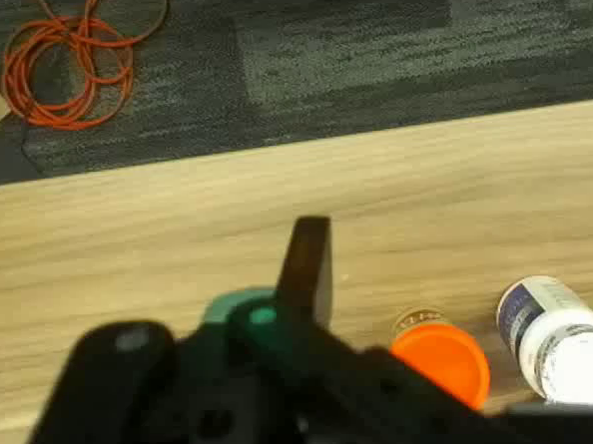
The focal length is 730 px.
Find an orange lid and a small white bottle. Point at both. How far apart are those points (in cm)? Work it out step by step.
Orange lid: pixel (434, 346), depth ≈ 34.2 cm
Small white bottle: pixel (559, 336), depth ≈ 32.9 cm
Offset across the image ≈ 5.6 cm
Depth offset = 34.2 - 32.9 = 1.3 cm
Distance = sqrt(offset across the image^2 + depth offset^2) = sqrt(5.6^2 + 1.3^2) = 5.7 cm
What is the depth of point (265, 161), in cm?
38.7
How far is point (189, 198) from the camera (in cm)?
38.7
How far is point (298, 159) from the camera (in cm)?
38.8
